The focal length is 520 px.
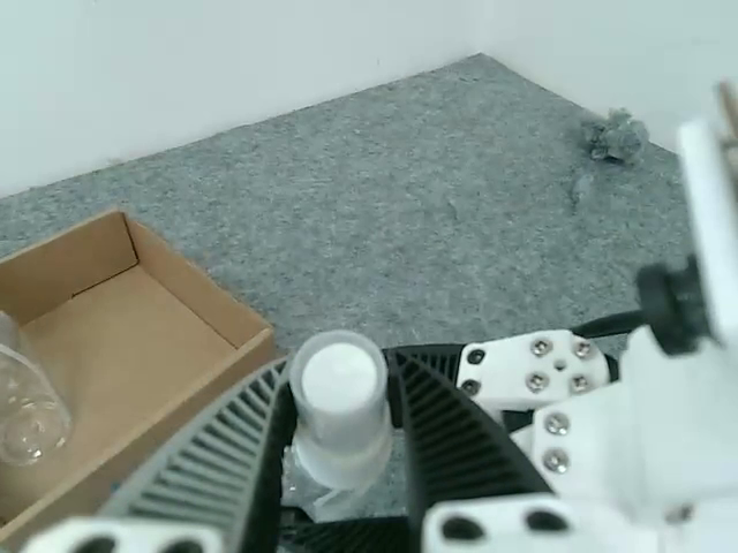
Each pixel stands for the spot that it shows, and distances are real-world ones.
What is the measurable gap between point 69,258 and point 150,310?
0.074 meters

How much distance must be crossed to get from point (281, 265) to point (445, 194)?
20.7 centimetres

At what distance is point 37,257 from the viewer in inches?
15.57

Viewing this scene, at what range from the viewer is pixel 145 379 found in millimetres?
381

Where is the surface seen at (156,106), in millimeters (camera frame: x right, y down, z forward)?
(-233, -189, 569)

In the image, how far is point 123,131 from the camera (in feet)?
1.839

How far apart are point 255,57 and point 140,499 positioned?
619 millimetres

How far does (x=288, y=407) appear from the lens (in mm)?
117

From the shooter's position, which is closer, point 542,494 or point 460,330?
point 542,494

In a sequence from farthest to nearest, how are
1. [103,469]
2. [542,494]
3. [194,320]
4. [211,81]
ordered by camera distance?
[211,81]
[194,320]
[103,469]
[542,494]

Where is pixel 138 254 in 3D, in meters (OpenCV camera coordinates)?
(-0.199, -0.023, 0.450)

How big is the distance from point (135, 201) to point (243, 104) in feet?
0.626

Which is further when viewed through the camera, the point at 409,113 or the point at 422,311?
the point at 409,113

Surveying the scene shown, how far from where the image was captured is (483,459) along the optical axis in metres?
0.088

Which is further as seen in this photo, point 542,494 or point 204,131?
point 204,131

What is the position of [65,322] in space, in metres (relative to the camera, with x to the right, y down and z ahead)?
(-0.236, 0.032, 0.406)

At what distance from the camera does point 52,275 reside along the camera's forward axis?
1.336 feet

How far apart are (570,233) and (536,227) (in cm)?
3.5

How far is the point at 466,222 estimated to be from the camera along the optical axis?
551mm

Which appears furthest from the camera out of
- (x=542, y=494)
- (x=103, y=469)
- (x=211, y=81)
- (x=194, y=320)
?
(x=211, y=81)

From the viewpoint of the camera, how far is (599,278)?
517mm

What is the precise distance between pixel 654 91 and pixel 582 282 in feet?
1.199

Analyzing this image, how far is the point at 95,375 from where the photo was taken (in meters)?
0.379
